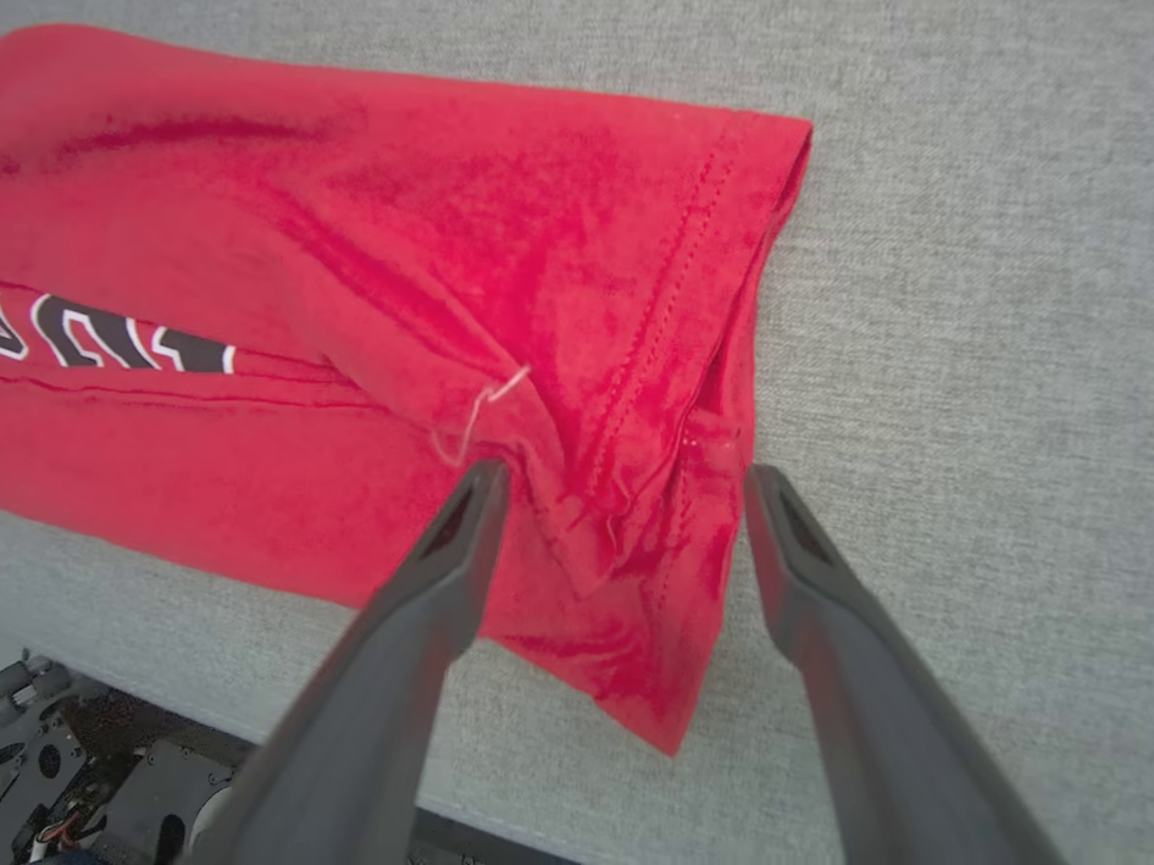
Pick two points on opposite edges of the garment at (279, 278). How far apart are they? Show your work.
Physical span ≈ 13.8 cm
Edges: (225, 575), (318, 68)
Span in pixels = √((318 − 225)² + (575 − 68)²) = 515 px
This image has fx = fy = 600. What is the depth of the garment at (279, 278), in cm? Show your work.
Distance = focal length × physical span / span in pixels = 600 × 13.8 / 515 = 16.1 cm
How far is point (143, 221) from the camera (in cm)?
16.2
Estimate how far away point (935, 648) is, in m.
0.128
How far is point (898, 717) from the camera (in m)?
0.062
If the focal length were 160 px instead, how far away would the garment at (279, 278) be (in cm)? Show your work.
Distance = focal length × physical span / span in pixels = 160 × 13.8 / 515 = 4.3 cm
